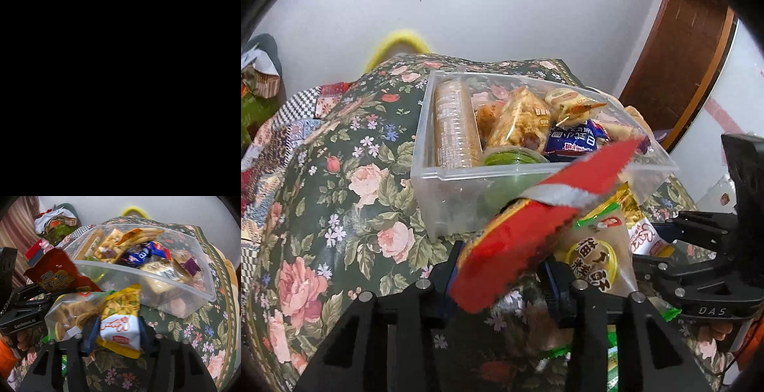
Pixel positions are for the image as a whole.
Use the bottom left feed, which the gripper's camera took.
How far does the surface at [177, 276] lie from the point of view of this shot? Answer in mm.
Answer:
It's about 112 mm away.
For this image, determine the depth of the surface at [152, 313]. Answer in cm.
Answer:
Approximately 12.7 cm.
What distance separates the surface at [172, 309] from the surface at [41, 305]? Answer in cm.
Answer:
Around 16.8 cm.
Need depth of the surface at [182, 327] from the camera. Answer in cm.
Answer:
The camera is 10.4 cm from the surface at [182, 327].
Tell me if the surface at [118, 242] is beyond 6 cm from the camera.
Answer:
yes
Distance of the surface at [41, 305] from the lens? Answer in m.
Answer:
About 0.086 m from the camera.
